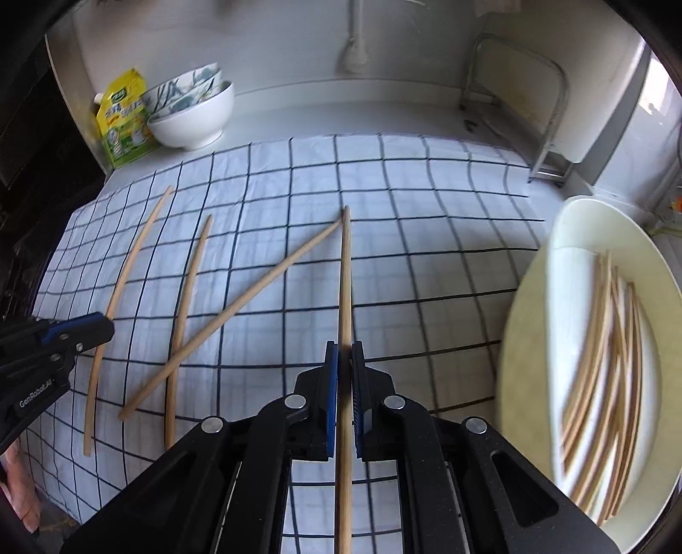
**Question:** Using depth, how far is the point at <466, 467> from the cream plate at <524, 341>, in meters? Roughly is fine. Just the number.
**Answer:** 0.08

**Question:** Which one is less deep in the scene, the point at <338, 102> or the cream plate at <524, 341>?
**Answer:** cream plate at <524, 341>

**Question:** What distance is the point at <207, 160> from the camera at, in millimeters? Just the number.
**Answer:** 248

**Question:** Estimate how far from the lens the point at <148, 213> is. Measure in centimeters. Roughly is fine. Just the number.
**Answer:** 24

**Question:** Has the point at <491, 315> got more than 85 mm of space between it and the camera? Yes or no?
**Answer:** Yes

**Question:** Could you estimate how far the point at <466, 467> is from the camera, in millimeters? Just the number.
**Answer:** 54

